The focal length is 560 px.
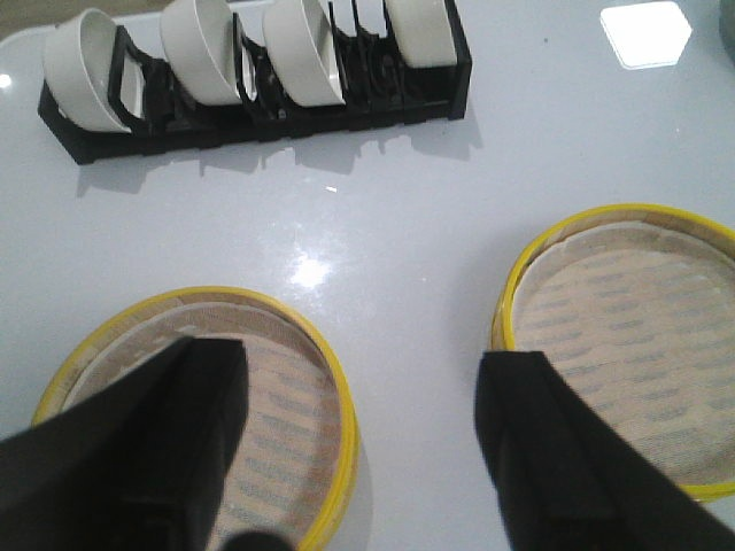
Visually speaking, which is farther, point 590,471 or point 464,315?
point 464,315

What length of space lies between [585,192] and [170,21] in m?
0.41

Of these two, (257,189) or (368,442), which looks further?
(257,189)

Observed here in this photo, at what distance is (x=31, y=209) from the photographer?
55.5 centimetres

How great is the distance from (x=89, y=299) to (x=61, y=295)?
0.03m

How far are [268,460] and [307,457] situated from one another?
1.23 inches

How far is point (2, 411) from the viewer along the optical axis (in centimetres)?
46.0

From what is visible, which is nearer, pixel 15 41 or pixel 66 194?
pixel 66 194

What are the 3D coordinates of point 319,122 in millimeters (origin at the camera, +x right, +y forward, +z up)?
(-49, 572, 130)

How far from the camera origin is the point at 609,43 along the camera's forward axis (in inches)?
25.03

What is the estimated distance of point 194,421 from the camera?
8.9 centimetres

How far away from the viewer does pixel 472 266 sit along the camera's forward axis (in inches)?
19.96

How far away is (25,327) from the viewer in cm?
49.5

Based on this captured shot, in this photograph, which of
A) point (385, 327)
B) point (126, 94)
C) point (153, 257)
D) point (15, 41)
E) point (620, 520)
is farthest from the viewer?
point (15, 41)

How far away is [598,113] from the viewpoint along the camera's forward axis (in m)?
0.59

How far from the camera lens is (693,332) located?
435 millimetres

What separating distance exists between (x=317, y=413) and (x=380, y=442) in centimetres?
5.7

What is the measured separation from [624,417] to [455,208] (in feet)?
0.75

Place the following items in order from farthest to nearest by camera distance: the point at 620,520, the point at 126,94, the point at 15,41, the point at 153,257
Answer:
the point at 15,41 → the point at 126,94 → the point at 153,257 → the point at 620,520

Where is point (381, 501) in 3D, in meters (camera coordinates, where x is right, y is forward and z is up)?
(0.010, 0.423, -0.188)

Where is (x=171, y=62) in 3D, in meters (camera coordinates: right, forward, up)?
(-0.179, 0.516, 0.171)

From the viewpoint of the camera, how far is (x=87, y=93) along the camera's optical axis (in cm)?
50.7

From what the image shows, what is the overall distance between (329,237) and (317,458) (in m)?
0.20
